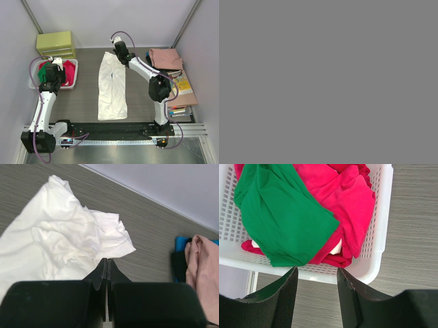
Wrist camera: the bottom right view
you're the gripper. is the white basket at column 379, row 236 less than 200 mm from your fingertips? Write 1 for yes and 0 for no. 1
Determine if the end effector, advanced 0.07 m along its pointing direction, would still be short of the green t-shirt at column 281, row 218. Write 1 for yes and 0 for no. 1
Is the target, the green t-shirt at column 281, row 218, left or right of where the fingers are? left
